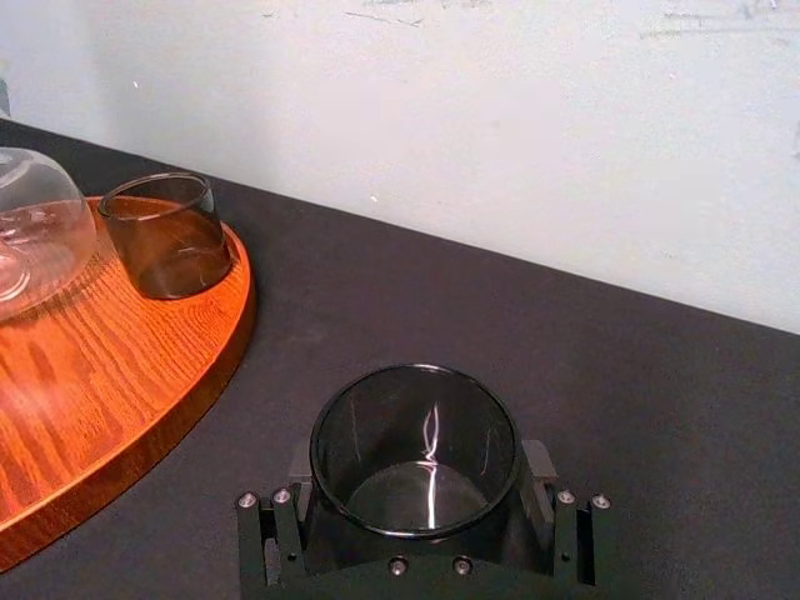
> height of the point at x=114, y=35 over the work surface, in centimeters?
12.3 centimeters
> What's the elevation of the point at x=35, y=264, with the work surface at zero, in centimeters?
3.9 centimeters
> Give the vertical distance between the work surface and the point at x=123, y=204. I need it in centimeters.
5.7 centimeters
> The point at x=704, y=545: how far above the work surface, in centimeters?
0.0 centimeters
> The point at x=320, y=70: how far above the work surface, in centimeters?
11.1 centimeters
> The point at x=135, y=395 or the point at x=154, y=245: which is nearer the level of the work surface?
the point at x=135, y=395
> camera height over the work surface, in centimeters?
18.6 centimeters
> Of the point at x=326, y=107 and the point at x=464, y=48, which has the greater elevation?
the point at x=464, y=48
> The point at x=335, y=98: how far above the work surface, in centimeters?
9.1 centimeters
